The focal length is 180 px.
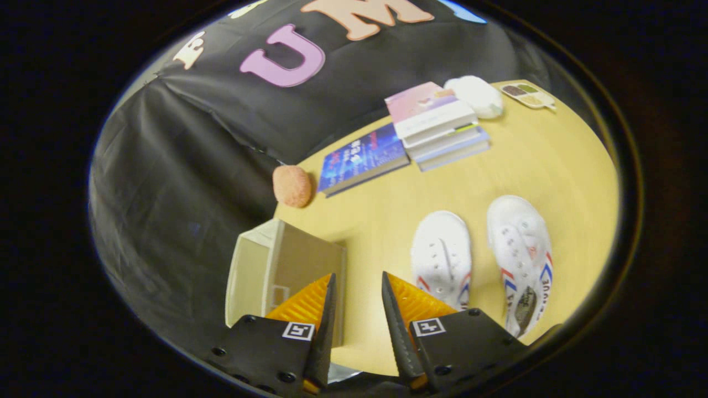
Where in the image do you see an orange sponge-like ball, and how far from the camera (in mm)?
[291,186], 529 mm

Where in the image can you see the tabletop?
(542, 160)

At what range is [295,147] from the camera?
80.9 centimetres

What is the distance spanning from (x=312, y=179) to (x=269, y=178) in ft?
1.119

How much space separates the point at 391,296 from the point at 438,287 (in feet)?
0.465

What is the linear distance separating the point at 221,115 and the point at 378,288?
3.313 feet

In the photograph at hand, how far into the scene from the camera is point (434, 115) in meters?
0.298

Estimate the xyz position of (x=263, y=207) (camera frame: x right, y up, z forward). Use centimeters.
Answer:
(-44.8, -0.9, 77.6)

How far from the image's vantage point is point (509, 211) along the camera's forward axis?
18.8cm

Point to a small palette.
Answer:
(528,95)

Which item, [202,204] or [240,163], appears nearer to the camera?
[202,204]

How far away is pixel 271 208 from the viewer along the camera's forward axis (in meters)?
0.811

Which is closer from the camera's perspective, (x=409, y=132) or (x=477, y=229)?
(x=477, y=229)

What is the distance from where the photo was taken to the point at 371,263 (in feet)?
1.093

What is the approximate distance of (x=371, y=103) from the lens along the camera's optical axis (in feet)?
2.014

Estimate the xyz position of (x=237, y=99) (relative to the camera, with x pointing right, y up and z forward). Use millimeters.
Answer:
(-542, 549, 538)

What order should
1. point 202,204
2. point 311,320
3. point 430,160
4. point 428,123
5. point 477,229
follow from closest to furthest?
point 311,320 < point 477,229 < point 428,123 < point 430,160 < point 202,204

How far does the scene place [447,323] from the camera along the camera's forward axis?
2.38 inches

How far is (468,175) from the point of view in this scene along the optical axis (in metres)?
0.299

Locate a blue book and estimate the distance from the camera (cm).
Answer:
(362, 157), 45.8 cm

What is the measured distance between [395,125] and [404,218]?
0.229 metres

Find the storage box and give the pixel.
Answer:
[285, 271]
